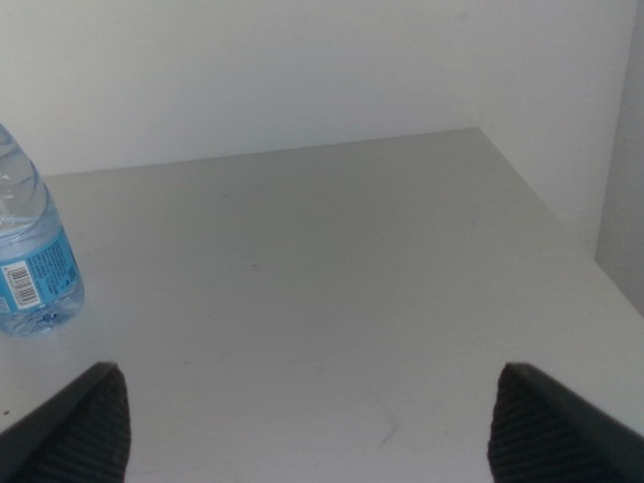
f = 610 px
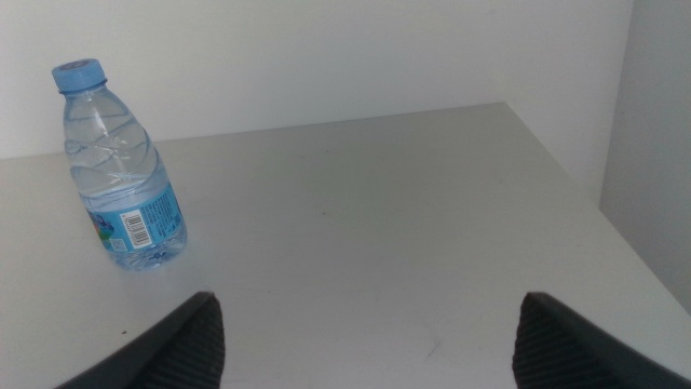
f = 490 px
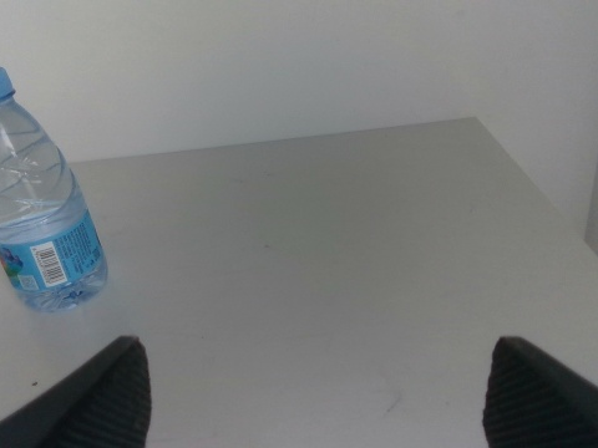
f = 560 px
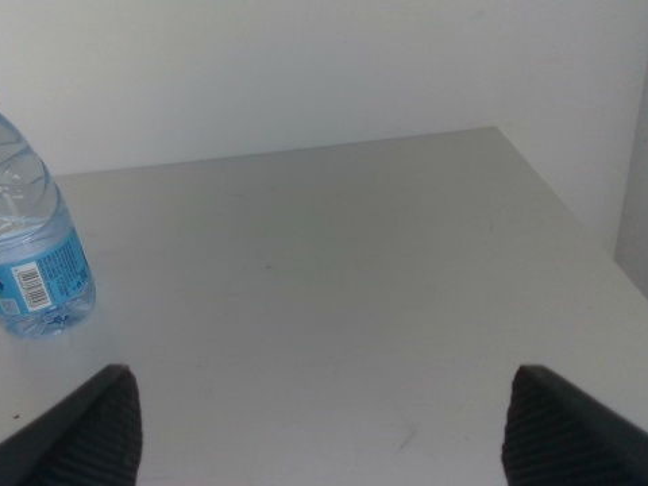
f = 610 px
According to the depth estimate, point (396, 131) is 62 centimetres from the camera.
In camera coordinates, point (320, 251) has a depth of 46 centimetres.
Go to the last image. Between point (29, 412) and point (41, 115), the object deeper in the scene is point (41, 115).
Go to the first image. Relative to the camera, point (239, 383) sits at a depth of 34 centimetres.
